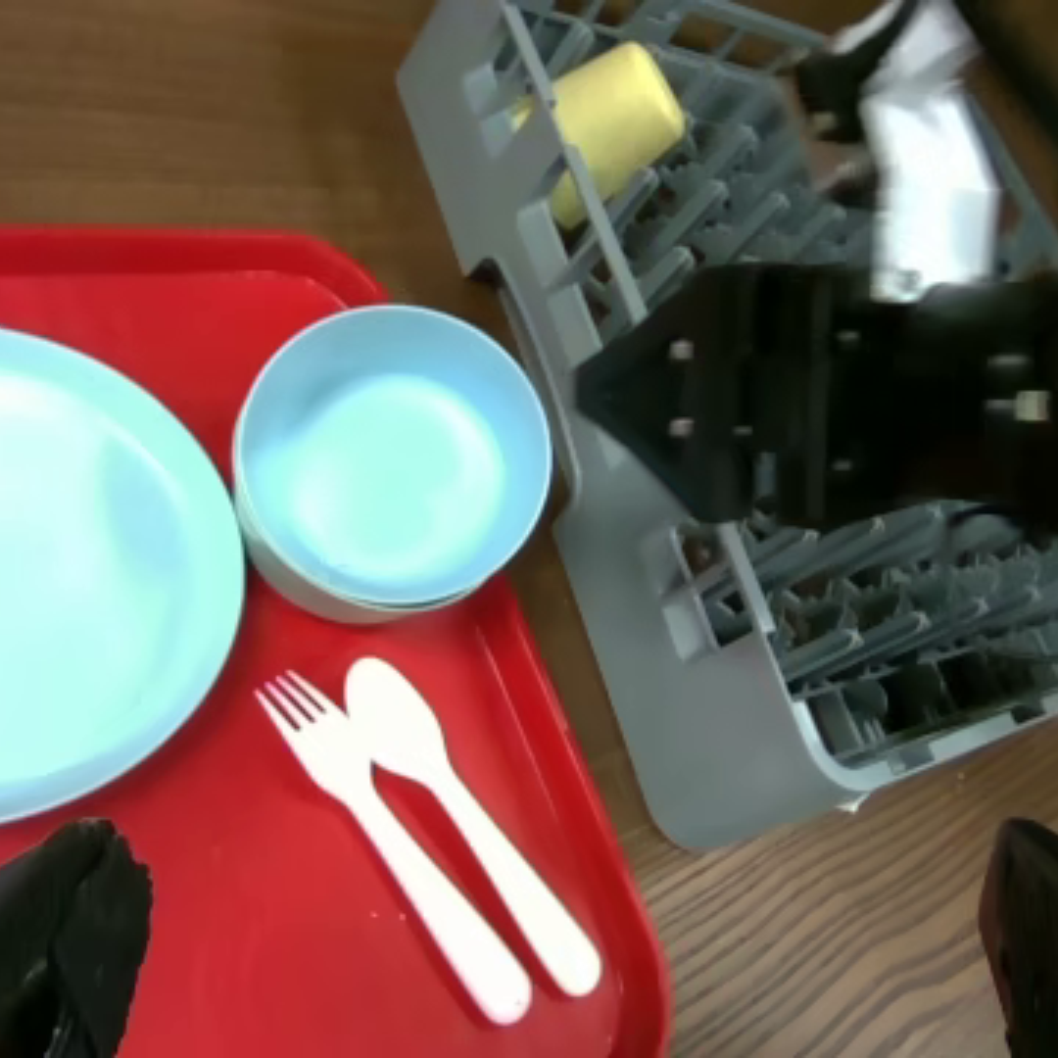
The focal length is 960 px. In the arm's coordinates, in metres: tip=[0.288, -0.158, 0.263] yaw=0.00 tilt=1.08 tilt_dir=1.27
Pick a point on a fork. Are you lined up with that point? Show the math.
Fork: pixel (312, 724)
Spot straight below the gripper: (142, 1022)
Gap right in the picture: about 0.038 m
Gap up in the picture: about 0.104 m
Picture right, in the arm's axes = (cos(yaw), sin(yaw)) = (cos(0.00), sin(0.00)) = (1.000, 0.000)
Picture up, in the arm's axes = (-sin(yaw), cos(yaw)) = (0.000, 1.000)
Move = gap right * picture right + gap up * picture up = 0.038 * (1.000, 0.000) + 0.104 * (0.000, 1.000) = (0.038, 0.104) m
Target = tip + move = (0.288, -0.158) + (0.038, 0.104) = (0.326, -0.054) m
Distance to move = sqrt(0.038^2 + 0.104^2) = 0.111 m
Lined up (within 0.02 m)? 0.111 >= 0.02, so no
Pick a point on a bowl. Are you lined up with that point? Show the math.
Bowl: pixel (392, 445)
Spot straight below the gripper: (142, 1022)
Gap right in the picture: about 0.053 m
Gap up in the picture: about 0.239 m
Picture right, in the arm's axes = (cos(yaw), sin(yaw)) = (cos(0.00), sin(0.00)) = (1.000, 0.000)
Picture up, in the arm's axes = (-sin(yaw), cos(yaw)) = (0.000, 1.000)
Move = gap right * picture right + gap up * picture up = 0.053 * (1.000, 0.000) + 0.239 * (0.000, 1.000) = (0.053, 0.239) m
Target = tip + move = (0.288, -0.158) + (0.053, 0.239) = (0.341, 0.081) m
Distance to move = sqrt(0.053^2 + 0.239^2) = 0.245 m
Lined up (within 0.02 m)? 0.245 >= 0.02, so no
